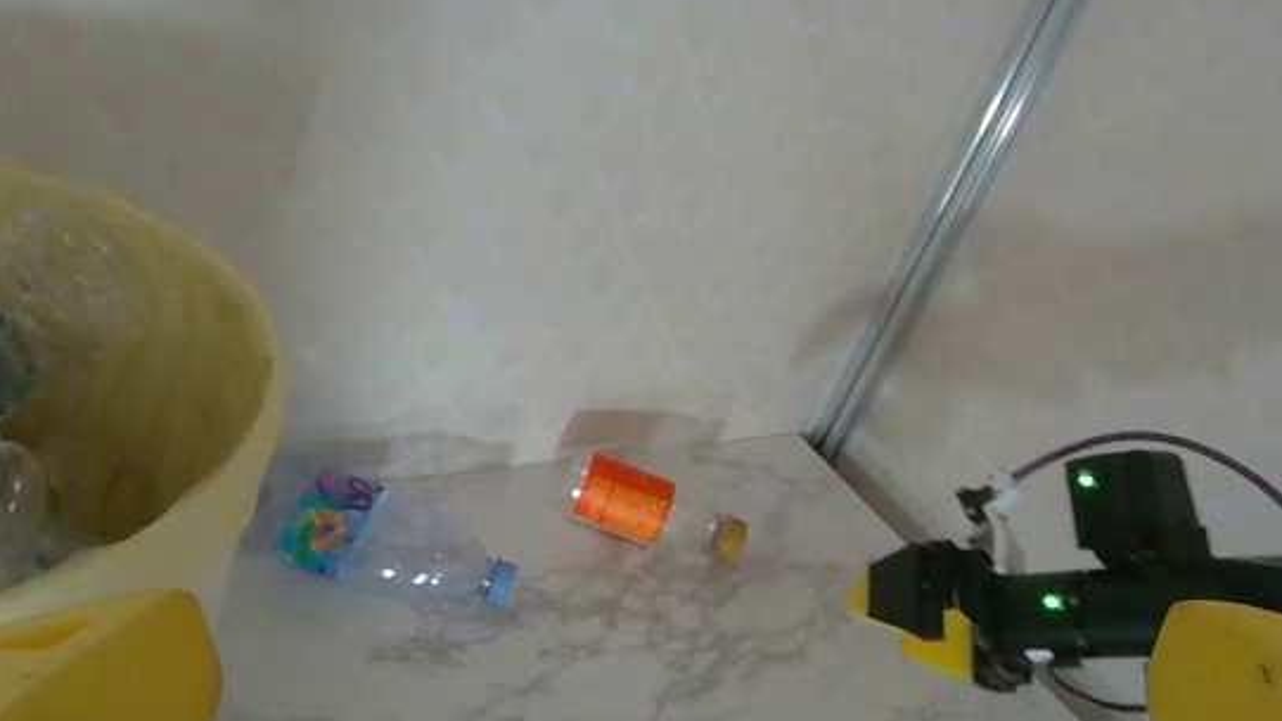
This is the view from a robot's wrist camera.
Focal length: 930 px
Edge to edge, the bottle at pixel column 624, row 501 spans 57 mm.
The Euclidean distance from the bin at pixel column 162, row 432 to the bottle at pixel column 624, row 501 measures 413 mm.
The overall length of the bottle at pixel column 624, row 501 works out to 160 mm.
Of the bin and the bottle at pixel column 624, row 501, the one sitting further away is the bottle.
